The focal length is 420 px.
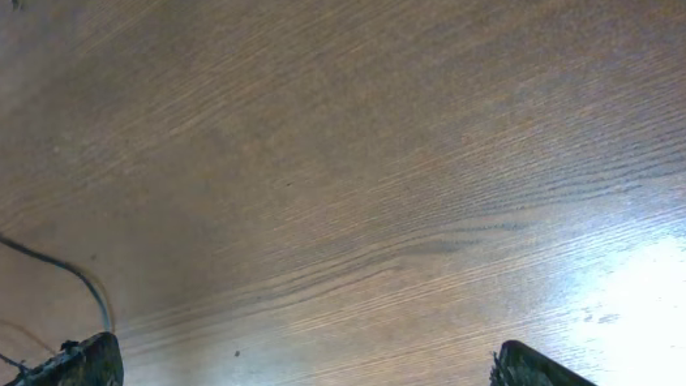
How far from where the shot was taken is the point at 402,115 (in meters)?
0.317

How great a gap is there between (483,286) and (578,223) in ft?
0.264

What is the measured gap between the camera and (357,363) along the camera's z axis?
1.210 ft

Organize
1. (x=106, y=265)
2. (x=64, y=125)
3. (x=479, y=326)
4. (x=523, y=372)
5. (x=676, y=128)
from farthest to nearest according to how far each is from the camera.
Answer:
1. (x=106, y=265)
2. (x=64, y=125)
3. (x=479, y=326)
4. (x=676, y=128)
5. (x=523, y=372)

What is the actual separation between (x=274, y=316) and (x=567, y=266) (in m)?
0.239

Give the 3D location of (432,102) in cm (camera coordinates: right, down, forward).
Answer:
(6.3, -6.5, 31.1)

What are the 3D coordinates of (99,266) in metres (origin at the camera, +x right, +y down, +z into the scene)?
(-0.241, 0.073, 0.399)

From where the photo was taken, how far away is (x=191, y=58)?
33.6 centimetres

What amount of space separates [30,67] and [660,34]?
49.0 centimetres

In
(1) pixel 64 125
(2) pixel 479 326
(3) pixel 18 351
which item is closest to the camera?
(2) pixel 479 326

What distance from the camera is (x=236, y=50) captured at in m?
0.328

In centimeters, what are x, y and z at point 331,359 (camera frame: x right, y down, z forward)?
(-1.0, 14.8, 37.2)

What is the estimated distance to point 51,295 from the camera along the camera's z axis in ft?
1.377

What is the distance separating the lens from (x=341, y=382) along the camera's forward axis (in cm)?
37.6

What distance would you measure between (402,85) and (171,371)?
13.81 inches

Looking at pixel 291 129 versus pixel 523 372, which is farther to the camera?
pixel 291 129

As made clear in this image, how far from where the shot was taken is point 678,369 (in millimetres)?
321

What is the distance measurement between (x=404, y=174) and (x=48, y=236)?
14.03 inches

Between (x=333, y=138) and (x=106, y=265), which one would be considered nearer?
(x=333, y=138)

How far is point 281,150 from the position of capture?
340 mm

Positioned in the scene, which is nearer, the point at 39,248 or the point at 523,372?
the point at 523,372

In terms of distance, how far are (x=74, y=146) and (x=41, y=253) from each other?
0.418 feet

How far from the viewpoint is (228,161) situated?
349mm
